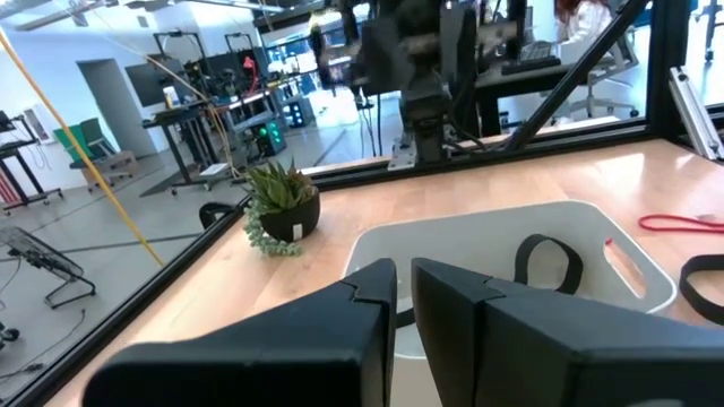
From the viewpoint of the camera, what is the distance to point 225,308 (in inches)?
16.84

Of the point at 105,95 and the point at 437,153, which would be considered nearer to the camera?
the point at 437,153

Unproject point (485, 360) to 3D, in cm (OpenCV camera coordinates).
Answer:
(2.1, 2.7, 6.4)

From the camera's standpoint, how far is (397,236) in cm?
33.7

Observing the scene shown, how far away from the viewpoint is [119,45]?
4.637 meters

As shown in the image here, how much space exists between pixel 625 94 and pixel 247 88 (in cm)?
388.9

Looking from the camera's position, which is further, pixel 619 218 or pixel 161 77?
pixel 161 77

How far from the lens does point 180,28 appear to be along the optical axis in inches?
179.58

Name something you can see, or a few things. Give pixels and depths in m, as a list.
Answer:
- bin (454, 231): 0.327 m

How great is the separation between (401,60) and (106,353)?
435 mm

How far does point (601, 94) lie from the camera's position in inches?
128.91

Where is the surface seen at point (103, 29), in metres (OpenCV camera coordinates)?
(-3.359, -2.285, 4.660)

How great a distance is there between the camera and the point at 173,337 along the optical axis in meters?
0.399

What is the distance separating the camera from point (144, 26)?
15.201ft

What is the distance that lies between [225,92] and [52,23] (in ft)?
8.081

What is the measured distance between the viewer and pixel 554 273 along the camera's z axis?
0.318 meters

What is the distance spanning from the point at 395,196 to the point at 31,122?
19.626ft

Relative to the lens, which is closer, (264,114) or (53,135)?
(264,114)
